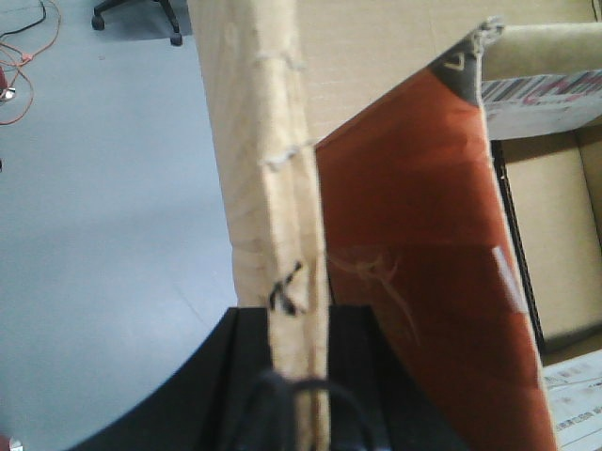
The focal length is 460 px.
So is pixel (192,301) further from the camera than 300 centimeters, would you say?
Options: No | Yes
No
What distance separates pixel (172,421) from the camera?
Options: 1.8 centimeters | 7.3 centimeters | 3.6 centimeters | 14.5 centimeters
7.3 centimeters
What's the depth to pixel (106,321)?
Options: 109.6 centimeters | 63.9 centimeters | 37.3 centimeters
109.6 centimeters
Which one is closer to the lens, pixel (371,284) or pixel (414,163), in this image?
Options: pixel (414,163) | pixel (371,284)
pixel (414,163)
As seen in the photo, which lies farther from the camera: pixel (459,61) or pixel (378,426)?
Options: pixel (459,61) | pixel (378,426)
pixel (459,61)
